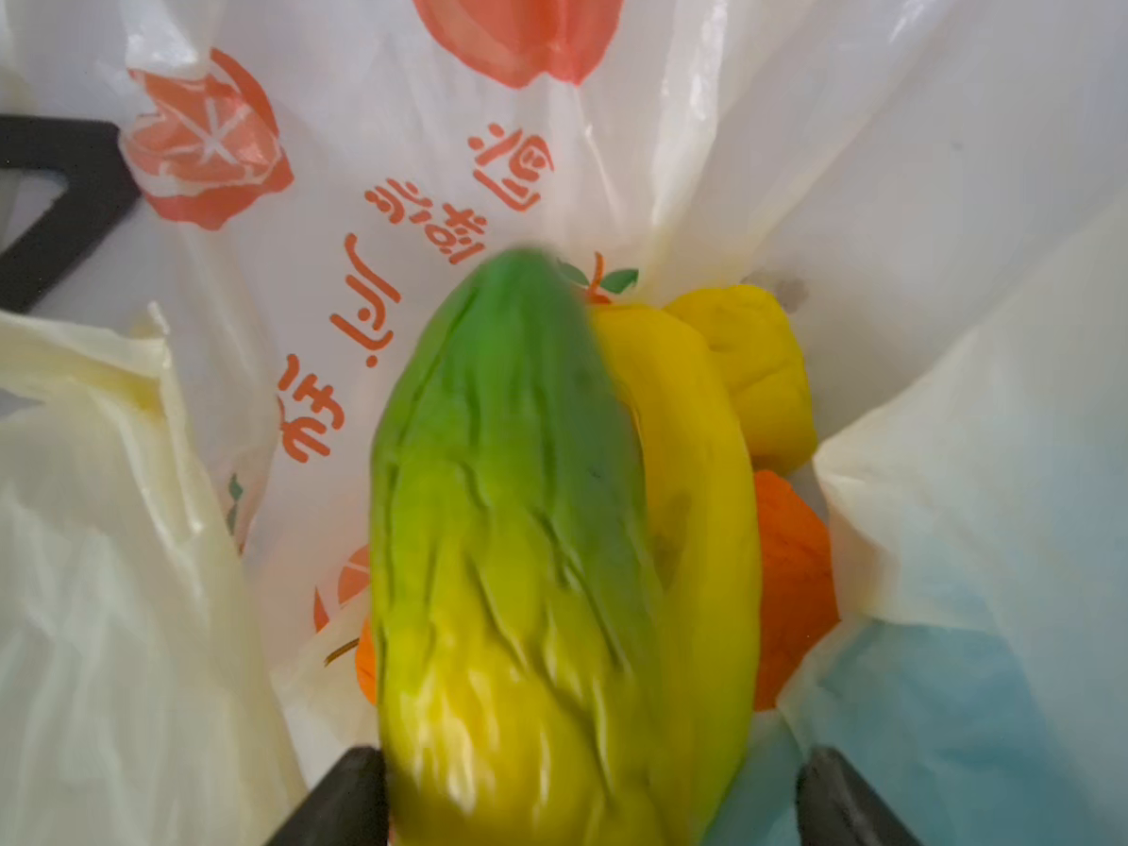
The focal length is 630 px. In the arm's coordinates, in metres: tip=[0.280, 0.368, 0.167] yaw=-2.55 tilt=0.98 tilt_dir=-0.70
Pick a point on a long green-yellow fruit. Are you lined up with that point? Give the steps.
Long green-yellow fruit: at (534, 715)
Spot straight below the gripper: (587, 785)
Error right in the image ≈ 0.002 m
Error up in the image ≈ 0.008 m
Image right, in the arm's axes = (cos(yaw), sin(yaw)) = (cos(-2.55), sin(-2.55)) = (-0.830, -0.558)
Image up, in the arm's axes = (-sin(yaw), cos(yaw)) = (0.558, -0.830)
Move = error right × image right + error up × image up = 0.002 × (-0.830, -0.558) + 0.008 × (0.558, -0.830) = (0.003, -0.008) m
Target = tip + move = (0.280, 0.368) + (0.003, -0.008) = (0.283, 0.360) m
Distance to move = √(0.003² + (-0.008)²) = 0.009 m
Lined up (within 0.02 m)? 0.009 < 0.02, so yes
